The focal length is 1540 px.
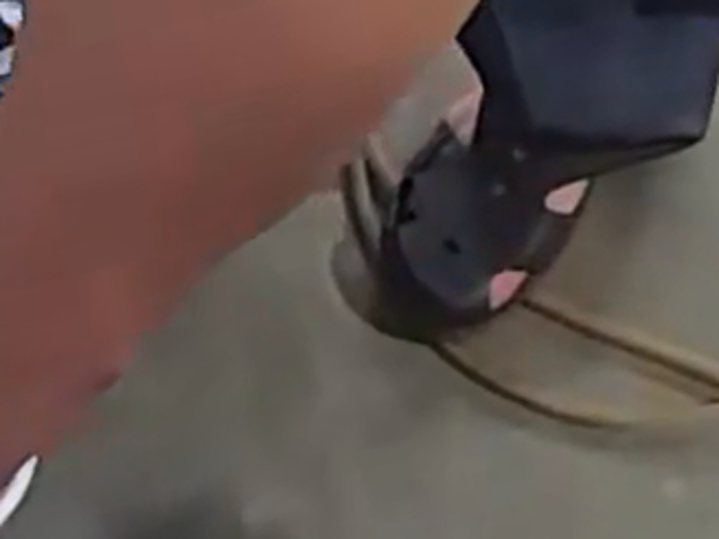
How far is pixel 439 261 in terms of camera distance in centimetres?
86.3

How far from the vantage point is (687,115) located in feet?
2.713

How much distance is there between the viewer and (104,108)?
344mm

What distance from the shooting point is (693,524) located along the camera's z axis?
2.666 feet

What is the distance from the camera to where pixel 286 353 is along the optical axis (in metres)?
0.875

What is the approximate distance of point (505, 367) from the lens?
2.789ft

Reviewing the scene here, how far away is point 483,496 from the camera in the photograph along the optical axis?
0.835m

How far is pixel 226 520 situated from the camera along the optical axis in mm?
832

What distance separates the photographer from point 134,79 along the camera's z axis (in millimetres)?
334
